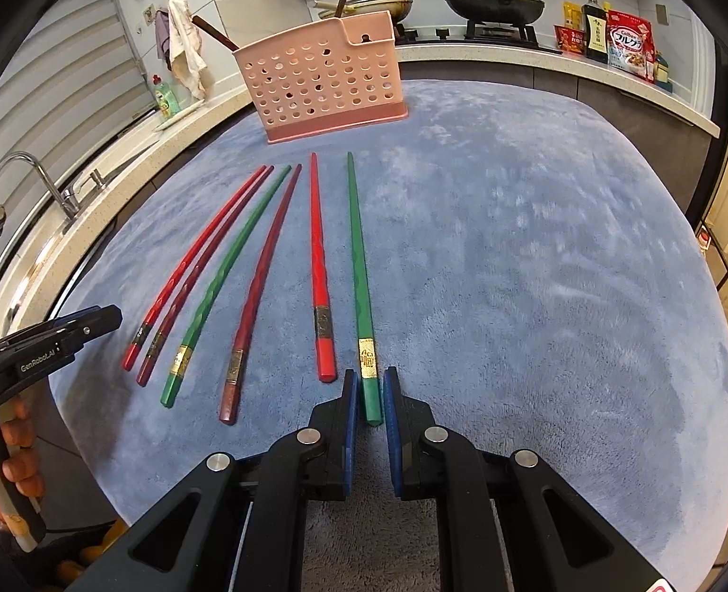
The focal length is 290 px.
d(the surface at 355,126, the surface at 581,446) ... 364 millimetres
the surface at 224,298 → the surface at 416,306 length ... 122 millimetres
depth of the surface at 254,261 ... 194 millimetres
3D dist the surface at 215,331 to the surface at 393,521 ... 143 millimetres
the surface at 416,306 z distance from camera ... 146 millimetres
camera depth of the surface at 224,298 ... 178 millimetres
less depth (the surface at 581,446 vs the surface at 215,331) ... the surface at 581,446
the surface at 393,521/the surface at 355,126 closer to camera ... the surface at 393,521
